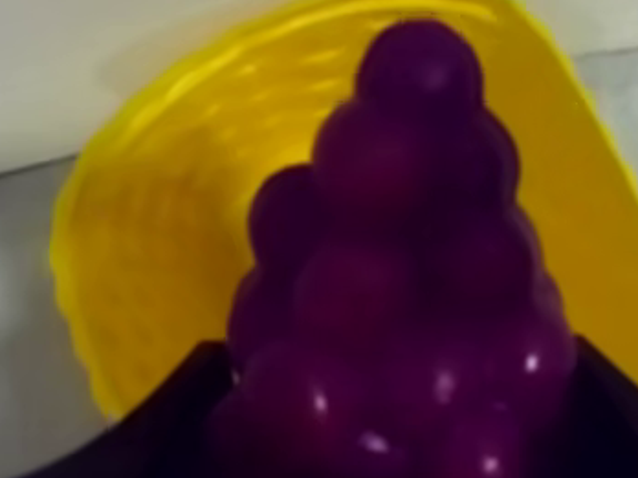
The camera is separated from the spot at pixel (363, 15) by 25.7 cm.
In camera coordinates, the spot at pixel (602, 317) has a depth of 25.6 cm.
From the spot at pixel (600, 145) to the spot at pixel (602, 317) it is 7.1 cm.
